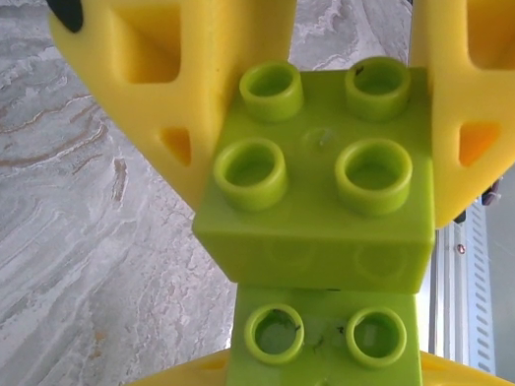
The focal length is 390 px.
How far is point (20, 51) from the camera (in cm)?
18.8
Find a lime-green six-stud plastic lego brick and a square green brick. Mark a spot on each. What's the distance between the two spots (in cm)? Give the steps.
Lime-green six-stud plastic lego brick: at (316, 202), depth ≈ 5.0 cm
Square green brick: at (323, 374), depth ≈ 6.0 cm
Difference across the image ≈ 2.6 cm
Depth difference = 6.0 − 5.0 = 1.0 cm
Distance = √(difference across the image² + depth difference²) = √(2.6² + 1.0²) = 2.8 cm
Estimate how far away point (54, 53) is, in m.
0.199
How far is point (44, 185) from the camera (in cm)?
17.4
